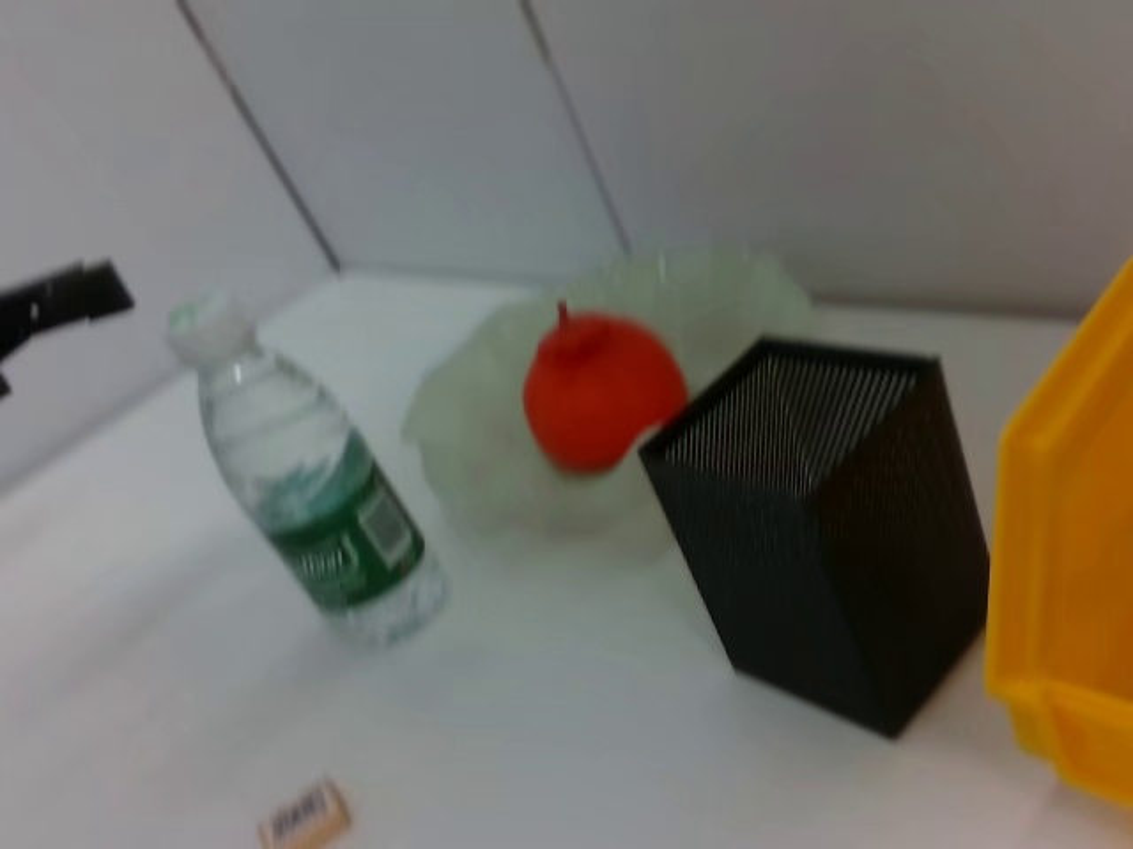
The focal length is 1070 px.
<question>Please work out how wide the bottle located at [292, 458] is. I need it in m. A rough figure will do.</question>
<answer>0.06 m</answer>
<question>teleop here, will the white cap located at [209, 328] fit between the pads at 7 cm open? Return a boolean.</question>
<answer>true</answer>
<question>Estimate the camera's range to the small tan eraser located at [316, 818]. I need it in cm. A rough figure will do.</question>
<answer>41 cm</answer>
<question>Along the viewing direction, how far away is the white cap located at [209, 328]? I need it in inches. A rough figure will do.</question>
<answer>17 in</answer>
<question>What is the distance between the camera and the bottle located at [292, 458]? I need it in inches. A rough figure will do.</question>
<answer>18 in</answer>
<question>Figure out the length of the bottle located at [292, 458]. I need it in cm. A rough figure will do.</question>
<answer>18 cm</answer>
